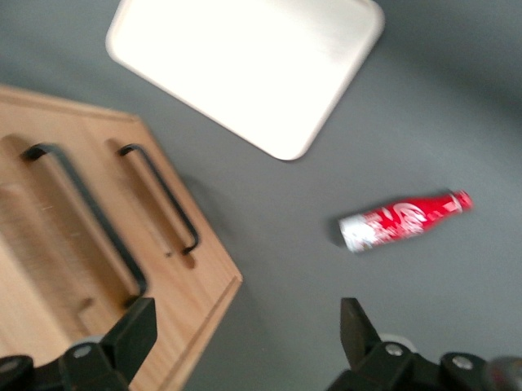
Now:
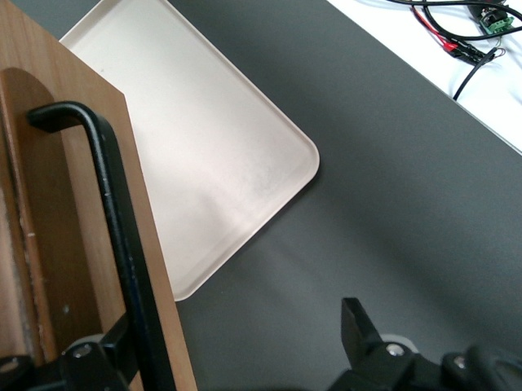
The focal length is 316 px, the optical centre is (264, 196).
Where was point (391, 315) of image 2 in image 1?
[462, 124]
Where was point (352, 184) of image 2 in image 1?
[411, 28]
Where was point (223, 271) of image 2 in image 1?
[322, 129]
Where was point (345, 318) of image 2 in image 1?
on the gripper
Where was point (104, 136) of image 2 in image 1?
moved
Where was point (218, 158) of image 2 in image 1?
[295, 40]
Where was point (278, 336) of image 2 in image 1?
[376, 165]
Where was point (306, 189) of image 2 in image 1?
[373, 44]
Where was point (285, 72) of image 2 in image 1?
out of view
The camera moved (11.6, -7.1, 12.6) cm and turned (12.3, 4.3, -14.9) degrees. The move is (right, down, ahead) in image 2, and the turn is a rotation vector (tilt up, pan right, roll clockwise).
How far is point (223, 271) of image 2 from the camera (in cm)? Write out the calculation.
Same point in image 1: (322, 129)
Lens distortion: small
Without the rotation = (322, 129) rotated by (-12.3, -4.3, 14.9) degrees = (303, 211)
Shift in x = 303 - 223 = 80 px
Pixels from centre = 303 - 264 = 39 px
Depth = (focal length * move right - pixels from centre * move ahead) / shift = (316 * 11.6 - 39 * 12.6) / 80 = (3665.6 - 491.4) / 80 = 3174.2 / 80 = 39.7 cm
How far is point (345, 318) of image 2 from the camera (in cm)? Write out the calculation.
Same point in image 1: it moves with the camera, so can't triangulate
Depth ~ 12.9 cm
